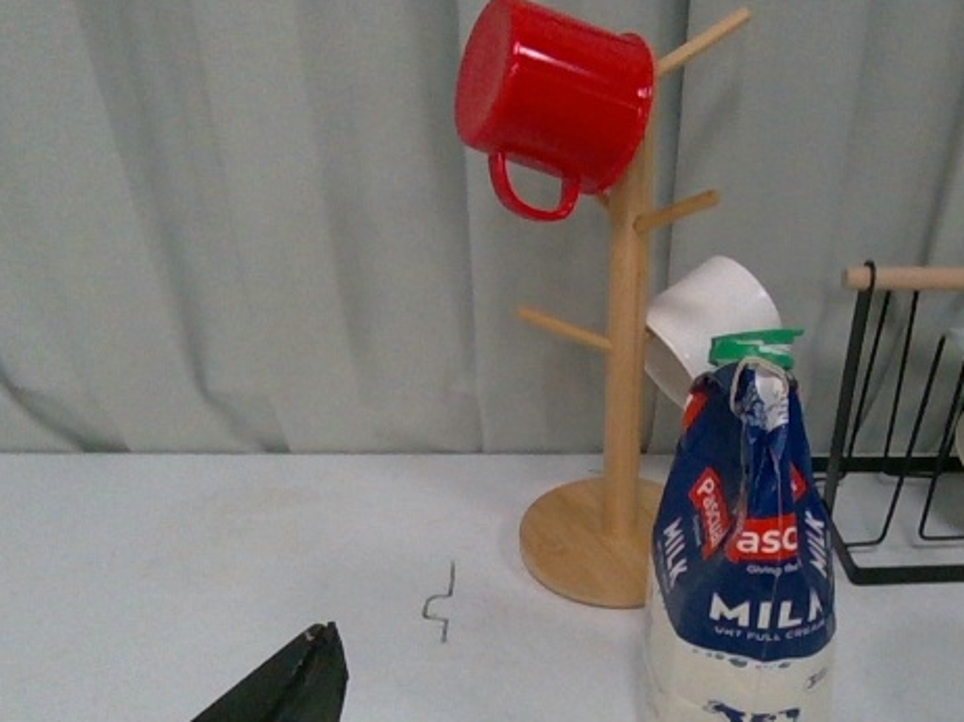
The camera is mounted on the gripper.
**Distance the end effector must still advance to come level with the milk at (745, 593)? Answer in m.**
0.154 meters.

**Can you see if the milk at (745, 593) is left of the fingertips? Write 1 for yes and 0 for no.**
0

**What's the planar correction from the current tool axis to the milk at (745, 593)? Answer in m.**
Right: 0.045 meters, then down: 0.120 meters.

